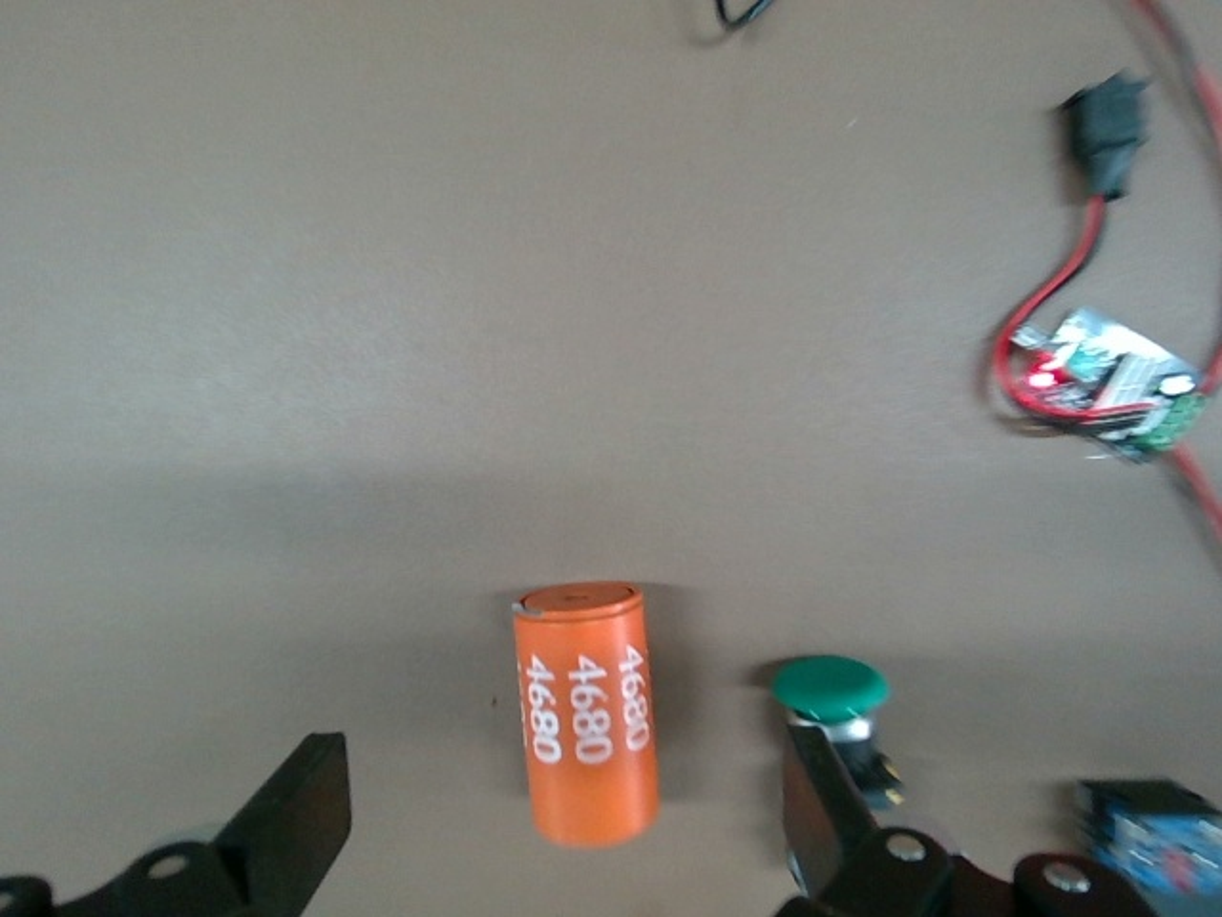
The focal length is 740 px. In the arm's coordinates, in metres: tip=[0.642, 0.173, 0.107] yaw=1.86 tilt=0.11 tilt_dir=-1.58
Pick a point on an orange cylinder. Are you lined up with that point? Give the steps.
Orange cylinder: at (579, 631)
Where the gripper would land: (611, 642)
Error right in the image ≈ -0.010 m
Error up in the image ≈ 0.004 m
Image right, in the arm's axes = (cos(yaw), sin(yaw)) = (cos(1.86), sin(1.86)) = (-0.285, 0.958)
Image up, in the arm's axes = (-sin(yaw), cos(yaw)) = (-0.958, -0.285)
Move = error right × image right + error up × image up = -0.010 × (-0.285, 0.958) + 0.004 × (-0.958, -0.285) = (-0.001, -0.011) m
Target = tip + move = (0.642, 0.173) + (-0.001, -0.011) = (0.641, 0.162) m
Distance to move = √((-0.001)² + (-0.011)²) = 0.011 m
Lined up (within 0.02 m)? 0.011 < 0.02, so yes
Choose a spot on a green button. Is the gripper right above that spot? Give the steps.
Green button: at (825, 688)
Where the gripper would land: (611, 642)
Error right in the image ≈ 0.071 m
Error up in the image ≈ -0.020 m
Image right, in the arm's axes = (cos(yaw), sin(yaw)) = (cos(1.86), sin(1.86)) = (-0.285, 0.958)
Image up, in the arm's axes = (-sin(yaw), cos(yaw)) = (-0.958, -0.285)
Move = error right × image right + error up × image up = 0.071 × (-0.285, 0.958) + (-0.020) × (-0.958, -0.285) = (-0.001, 0.074) m
Target = tip + move = (0.642, 0.173) + (-0.001, 0.074) = (0.641, 0.247) m
Distance to move = √((-0.001)² + 0.074²) = 0.074 m
Lined up (within 0.02 m)? 0.074 ≥ 0.02, so no
